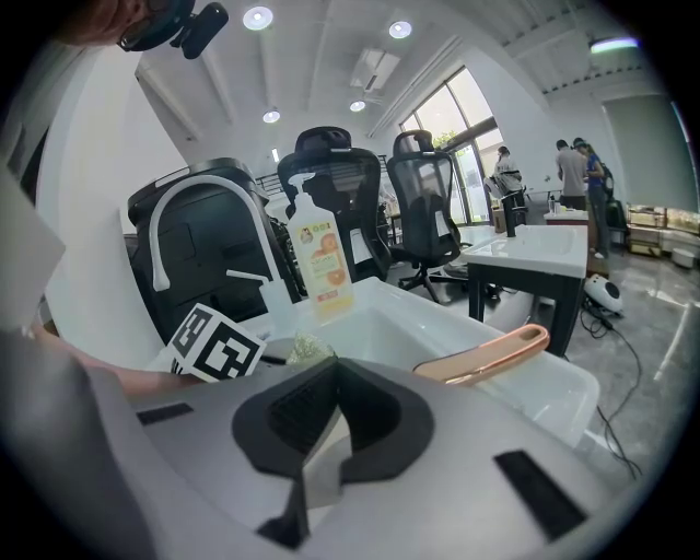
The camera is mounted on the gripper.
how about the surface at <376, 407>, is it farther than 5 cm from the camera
Yes
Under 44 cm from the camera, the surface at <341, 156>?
No
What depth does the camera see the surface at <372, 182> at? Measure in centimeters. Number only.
74.5
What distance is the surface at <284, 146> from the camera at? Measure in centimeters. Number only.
380.4
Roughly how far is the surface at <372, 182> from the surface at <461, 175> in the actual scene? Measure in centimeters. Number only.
488.5
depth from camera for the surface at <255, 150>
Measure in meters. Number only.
3.547
